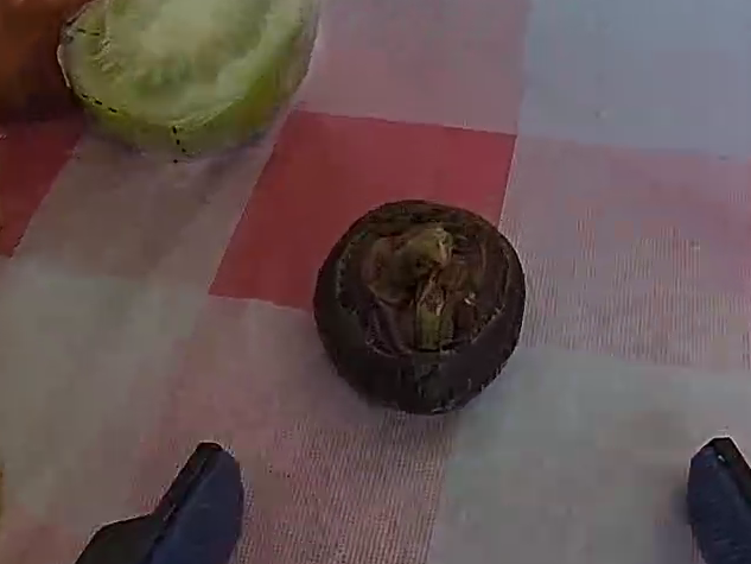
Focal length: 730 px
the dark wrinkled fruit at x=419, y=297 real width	3.6cm
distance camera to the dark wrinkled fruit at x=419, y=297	12.0cm
